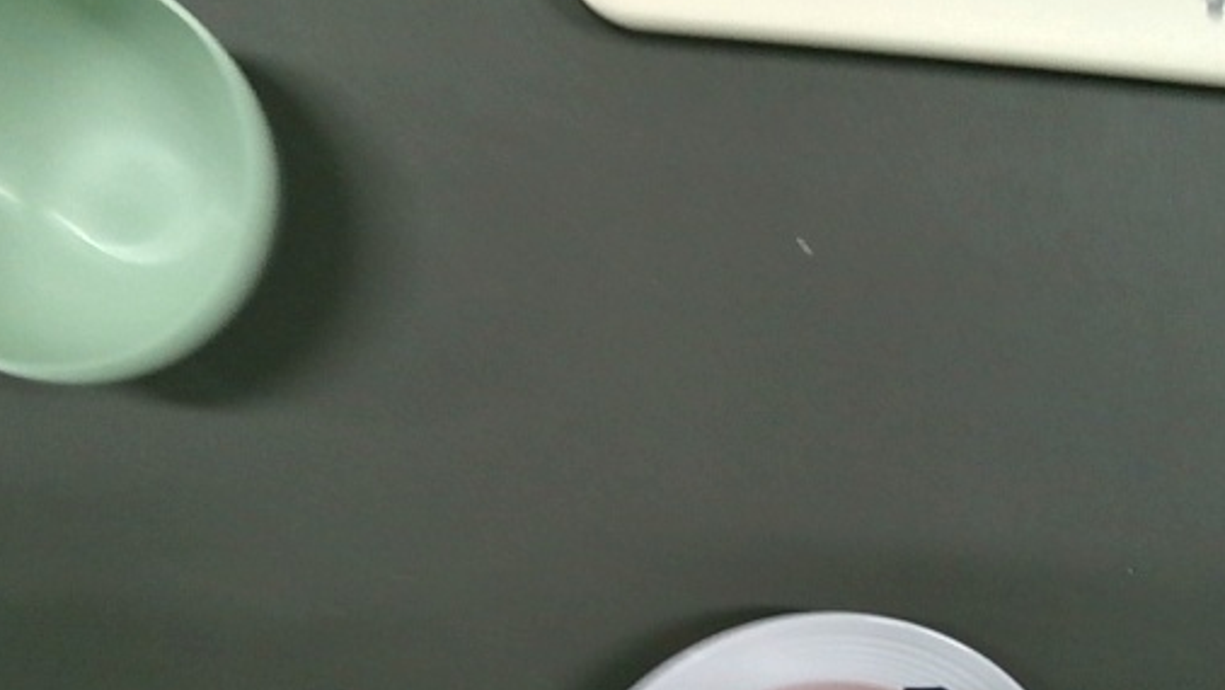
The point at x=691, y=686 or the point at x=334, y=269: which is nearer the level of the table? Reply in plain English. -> The point at x=334, y=269 is lower.
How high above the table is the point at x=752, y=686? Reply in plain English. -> It's 2.9 centimetres up.
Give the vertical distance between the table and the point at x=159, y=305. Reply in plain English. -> Its height is 2.4 centimetres.
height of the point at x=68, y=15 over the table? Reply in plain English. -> Its height is 2.6 centimetres.
